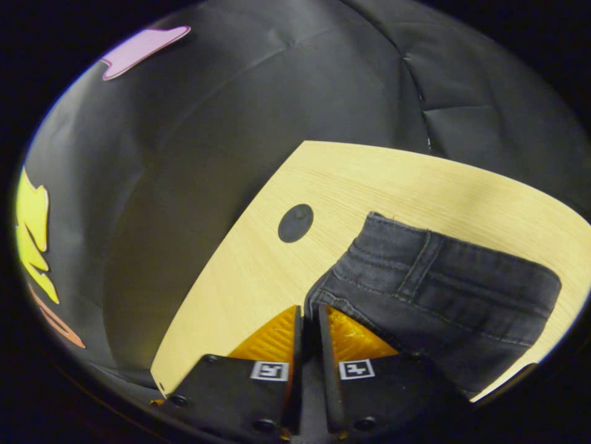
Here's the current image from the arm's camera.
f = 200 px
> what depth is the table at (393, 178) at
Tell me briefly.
Somewhere near 7 inches.
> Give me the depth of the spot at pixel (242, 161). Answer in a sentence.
It's about 12 inches away.
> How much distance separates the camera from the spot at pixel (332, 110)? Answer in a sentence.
Its depth is about 13 inches.
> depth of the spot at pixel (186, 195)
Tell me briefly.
Estimated at 11 inches.
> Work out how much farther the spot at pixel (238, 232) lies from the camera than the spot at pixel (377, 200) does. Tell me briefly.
Around 6 inches deeper.
